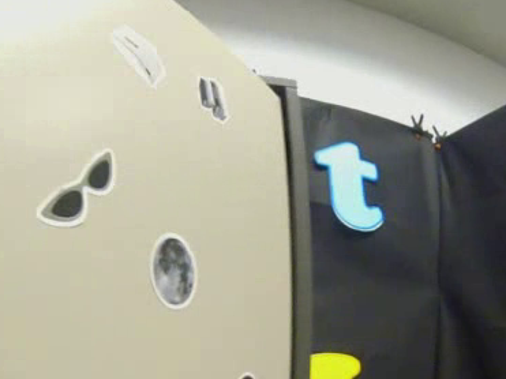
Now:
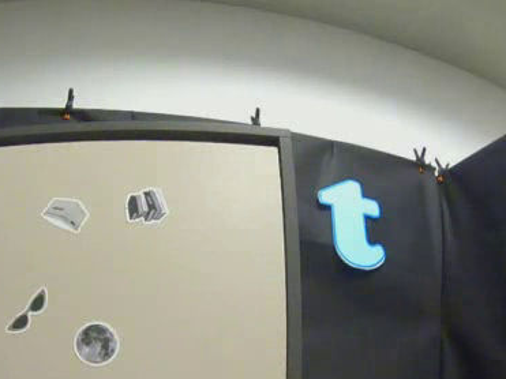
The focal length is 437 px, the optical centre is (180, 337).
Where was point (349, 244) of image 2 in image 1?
[347, 206]
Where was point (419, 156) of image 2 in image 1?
[417, 122]
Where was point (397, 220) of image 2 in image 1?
[395, 183]
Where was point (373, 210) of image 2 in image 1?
[370, 173]
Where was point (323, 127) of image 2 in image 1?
[322, 91]
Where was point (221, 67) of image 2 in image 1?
[215, 29]
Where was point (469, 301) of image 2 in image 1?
[467, 268]
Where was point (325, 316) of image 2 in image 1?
[321, 280]
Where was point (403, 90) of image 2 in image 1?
[399, 58]
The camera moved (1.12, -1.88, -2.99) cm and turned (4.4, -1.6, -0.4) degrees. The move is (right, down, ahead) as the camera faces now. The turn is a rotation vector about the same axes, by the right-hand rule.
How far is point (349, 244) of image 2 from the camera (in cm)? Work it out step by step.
In image 1: (347, 206)
Lens distortion: too large to triangulate
Depth: about 100.2 cm
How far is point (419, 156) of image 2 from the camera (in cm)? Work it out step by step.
In image 1: (417, 122)
Lens distortion: too large to triangulate
Depth: about 111.6 cm
